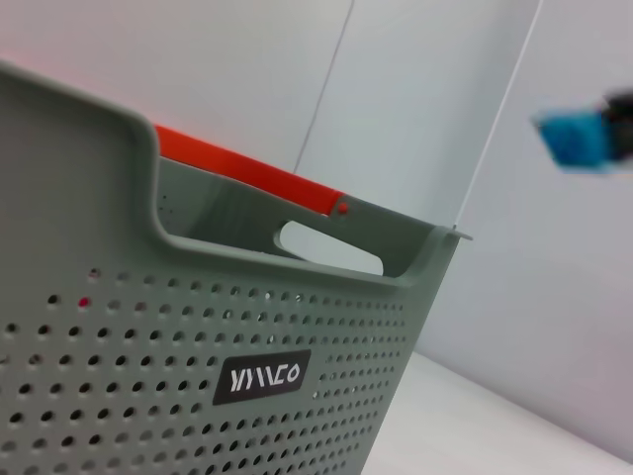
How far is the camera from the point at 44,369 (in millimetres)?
195

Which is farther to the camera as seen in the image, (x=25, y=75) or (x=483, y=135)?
(x=483, y=135)

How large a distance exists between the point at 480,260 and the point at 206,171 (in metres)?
0.522

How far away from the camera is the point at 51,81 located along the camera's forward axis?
163mm

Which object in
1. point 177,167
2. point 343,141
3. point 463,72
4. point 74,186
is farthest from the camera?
point 463,72

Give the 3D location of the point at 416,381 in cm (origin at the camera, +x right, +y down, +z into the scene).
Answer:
(13.7, 18.0, 77.5)

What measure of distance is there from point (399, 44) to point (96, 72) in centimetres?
36.6

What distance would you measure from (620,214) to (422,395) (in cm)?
36.4

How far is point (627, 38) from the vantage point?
81.9cm

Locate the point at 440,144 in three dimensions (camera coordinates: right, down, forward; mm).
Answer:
(177, -131, 819)

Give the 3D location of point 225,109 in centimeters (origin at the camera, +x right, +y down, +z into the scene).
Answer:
(-7.4, -11.5, 52.7)

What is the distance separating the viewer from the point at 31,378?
0.635ft

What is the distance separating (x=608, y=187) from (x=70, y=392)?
0.788 meters

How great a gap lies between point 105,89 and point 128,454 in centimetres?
29.5

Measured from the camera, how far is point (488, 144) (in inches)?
35.95

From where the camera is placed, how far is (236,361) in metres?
0.255

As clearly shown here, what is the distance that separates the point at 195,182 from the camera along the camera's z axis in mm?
513

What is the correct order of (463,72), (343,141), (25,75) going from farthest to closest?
(463,72)
(343,141)
(25,75)

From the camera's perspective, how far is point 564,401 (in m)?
0.823

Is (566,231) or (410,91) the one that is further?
(566,231)

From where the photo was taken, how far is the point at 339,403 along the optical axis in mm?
335

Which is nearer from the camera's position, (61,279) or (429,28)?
(61,279)

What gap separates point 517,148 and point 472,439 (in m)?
0.452
